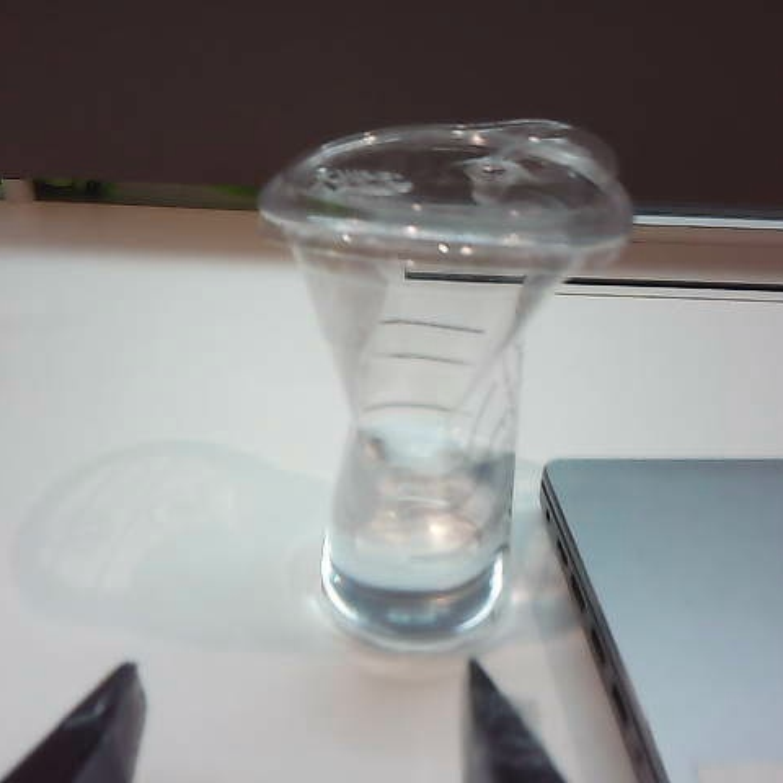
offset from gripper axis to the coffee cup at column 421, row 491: 2.3 centimeters to the right, 5.3 centimeters down
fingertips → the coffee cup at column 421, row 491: 12.8 centimeters
